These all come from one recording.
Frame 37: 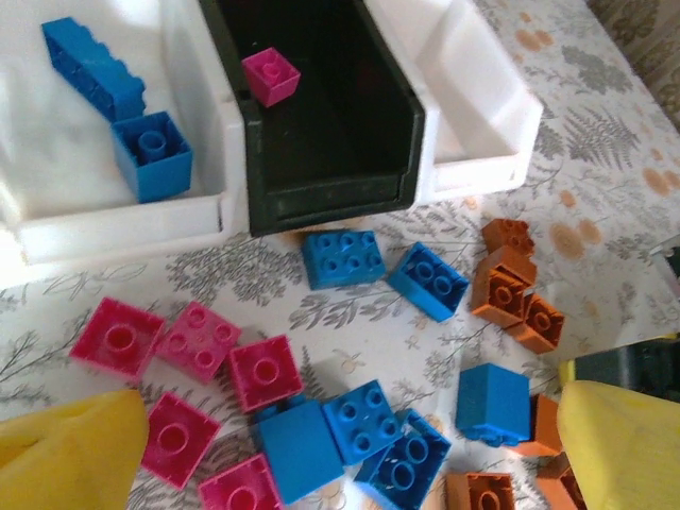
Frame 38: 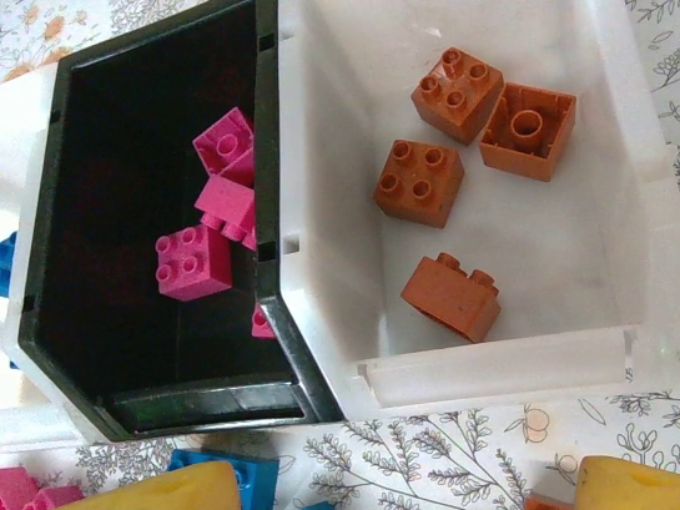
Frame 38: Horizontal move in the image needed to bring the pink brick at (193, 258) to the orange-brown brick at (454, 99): right.
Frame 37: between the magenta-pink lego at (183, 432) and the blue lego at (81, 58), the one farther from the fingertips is the blue lego.
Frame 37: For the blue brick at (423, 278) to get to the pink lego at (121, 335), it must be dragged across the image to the left.
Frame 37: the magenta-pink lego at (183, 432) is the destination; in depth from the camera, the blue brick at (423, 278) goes closer
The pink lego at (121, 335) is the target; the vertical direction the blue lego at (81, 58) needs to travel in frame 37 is down.
